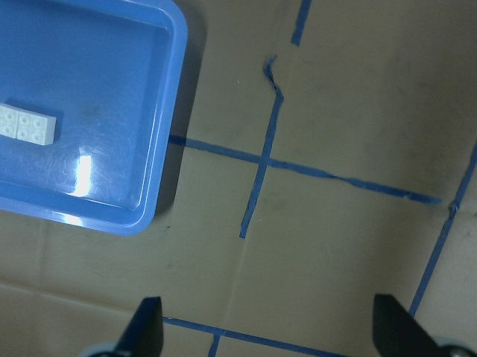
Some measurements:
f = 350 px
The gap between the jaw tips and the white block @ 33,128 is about 355 mm.
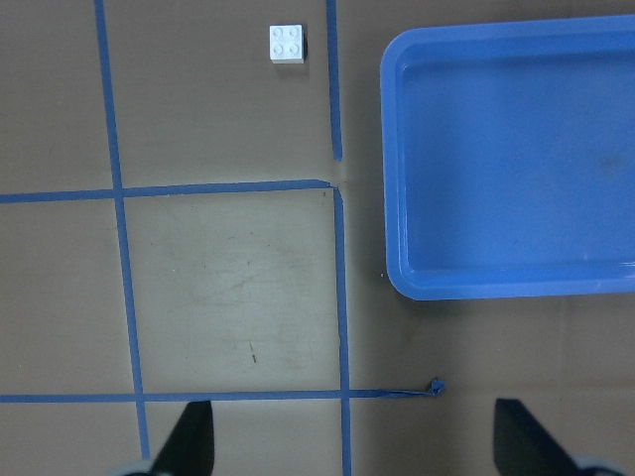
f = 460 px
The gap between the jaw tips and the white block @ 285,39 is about 403 mm.
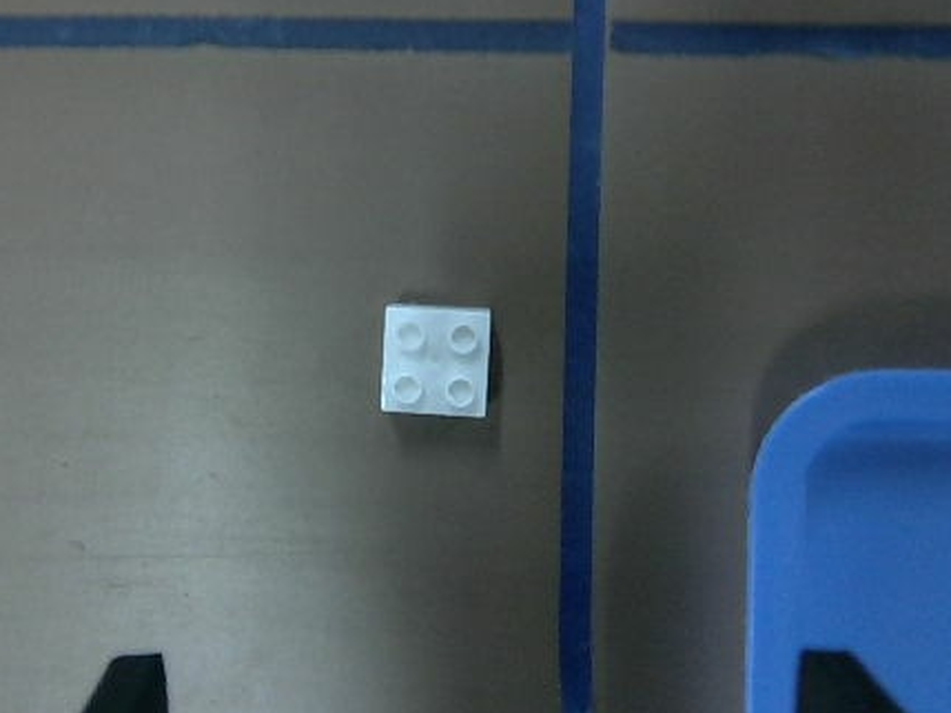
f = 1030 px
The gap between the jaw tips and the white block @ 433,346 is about 164 mm.
